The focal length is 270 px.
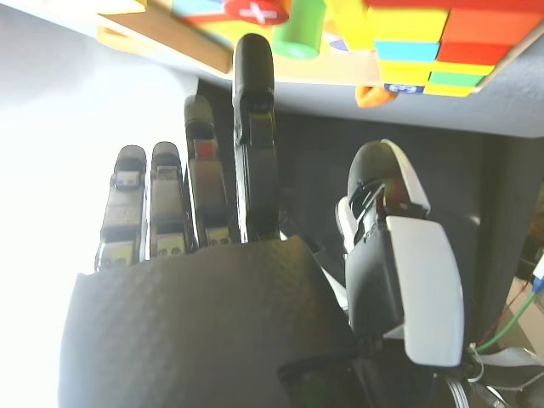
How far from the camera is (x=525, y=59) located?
0.19 metres

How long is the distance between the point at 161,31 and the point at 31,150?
24.7 cm

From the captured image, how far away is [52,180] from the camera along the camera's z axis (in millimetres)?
336

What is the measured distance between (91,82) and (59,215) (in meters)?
0.18

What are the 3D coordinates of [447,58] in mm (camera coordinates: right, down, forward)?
(85, -78, 126)

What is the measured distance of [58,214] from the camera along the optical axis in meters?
0.35

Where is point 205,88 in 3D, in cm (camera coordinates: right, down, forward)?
(-12.4, -23.4, 48.1)

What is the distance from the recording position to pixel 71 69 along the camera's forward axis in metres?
0.32

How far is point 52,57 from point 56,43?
0.02 metres

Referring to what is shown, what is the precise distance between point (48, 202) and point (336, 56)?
0.38 meters

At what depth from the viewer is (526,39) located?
0.339ft

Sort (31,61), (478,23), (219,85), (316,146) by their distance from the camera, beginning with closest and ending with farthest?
(478,23), (31,61), (219,85), (316,146)

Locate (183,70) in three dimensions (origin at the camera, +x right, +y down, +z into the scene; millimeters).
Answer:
(-143, -232, 417)

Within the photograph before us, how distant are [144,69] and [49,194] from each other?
0.705 feet

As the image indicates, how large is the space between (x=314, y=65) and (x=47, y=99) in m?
0.32

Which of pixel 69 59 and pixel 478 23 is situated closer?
pixel 478 23

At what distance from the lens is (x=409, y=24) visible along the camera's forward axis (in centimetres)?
10.0

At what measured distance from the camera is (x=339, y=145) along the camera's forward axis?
0.69 m

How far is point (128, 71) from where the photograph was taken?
0.36 meters

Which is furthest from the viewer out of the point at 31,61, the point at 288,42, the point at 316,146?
the point at 316,146

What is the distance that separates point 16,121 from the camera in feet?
0.98

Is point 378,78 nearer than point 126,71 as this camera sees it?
Yes

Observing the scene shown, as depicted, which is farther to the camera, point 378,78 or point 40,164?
point 40,164
